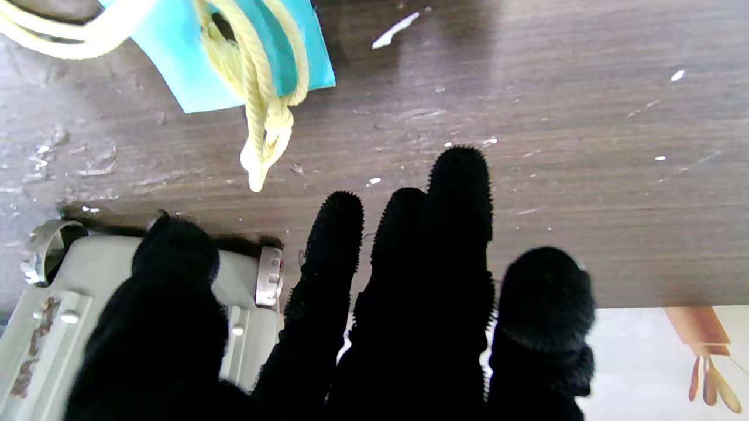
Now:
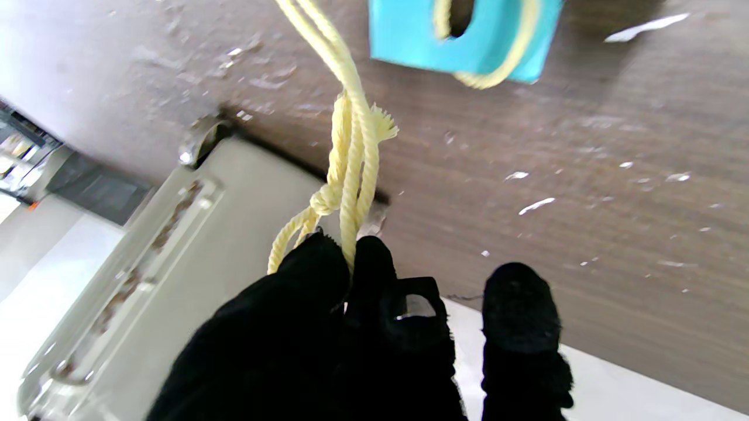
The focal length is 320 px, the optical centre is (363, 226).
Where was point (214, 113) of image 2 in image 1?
[56, 216]
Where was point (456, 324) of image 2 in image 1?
hidden
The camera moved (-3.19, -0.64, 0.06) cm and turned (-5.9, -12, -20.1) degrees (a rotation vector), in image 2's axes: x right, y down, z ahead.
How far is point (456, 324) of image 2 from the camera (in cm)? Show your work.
In image 1: hidden, so can't triangulate
Depth ≈ 45.3 cm
